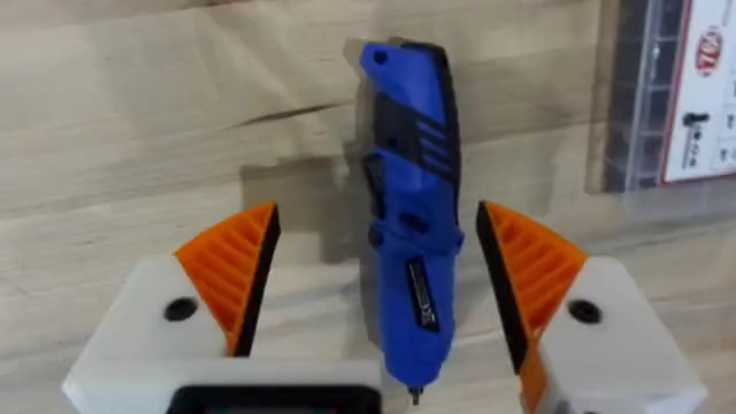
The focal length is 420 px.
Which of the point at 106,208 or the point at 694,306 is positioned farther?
the point at 694,306

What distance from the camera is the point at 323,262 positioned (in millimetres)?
270

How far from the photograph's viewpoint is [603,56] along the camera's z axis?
0.251m

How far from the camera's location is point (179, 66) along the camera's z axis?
0.733ft

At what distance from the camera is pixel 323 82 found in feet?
0.772

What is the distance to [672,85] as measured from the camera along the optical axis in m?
0.227

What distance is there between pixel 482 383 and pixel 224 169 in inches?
9.53

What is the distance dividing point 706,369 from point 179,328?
1.330 feet

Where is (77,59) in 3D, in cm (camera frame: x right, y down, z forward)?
(-15.2, -7.3, 21.6)

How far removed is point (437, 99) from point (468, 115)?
46 millimetres

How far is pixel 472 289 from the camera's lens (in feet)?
0.954

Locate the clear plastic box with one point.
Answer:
(666, 98)

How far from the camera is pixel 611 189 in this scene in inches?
10.88

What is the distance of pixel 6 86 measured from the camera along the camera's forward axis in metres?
0.216

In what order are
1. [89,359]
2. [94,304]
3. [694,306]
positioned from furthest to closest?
[694,306], [94,304], [89,359]

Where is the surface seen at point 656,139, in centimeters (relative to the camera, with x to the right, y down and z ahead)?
(16.0, -3.5, 23.7)

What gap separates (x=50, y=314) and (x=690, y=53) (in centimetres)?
39.6

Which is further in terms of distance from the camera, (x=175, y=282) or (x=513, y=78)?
(x=513, y=78)
